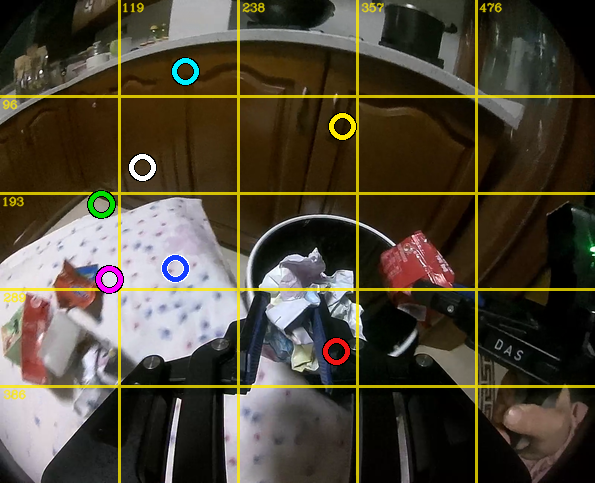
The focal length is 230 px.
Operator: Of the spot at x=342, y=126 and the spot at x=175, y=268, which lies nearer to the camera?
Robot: The spot at x=175, y=268.
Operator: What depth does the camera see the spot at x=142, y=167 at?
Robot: 0.765 m.
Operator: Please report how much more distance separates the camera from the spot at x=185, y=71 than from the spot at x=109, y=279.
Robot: 0.255 m.
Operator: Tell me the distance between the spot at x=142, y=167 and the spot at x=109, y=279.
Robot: 0.757 m.
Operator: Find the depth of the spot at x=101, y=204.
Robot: 1.014 m.
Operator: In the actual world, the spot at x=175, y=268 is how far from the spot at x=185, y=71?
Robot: 0.588 m.
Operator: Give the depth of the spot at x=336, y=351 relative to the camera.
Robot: 0.074 m.
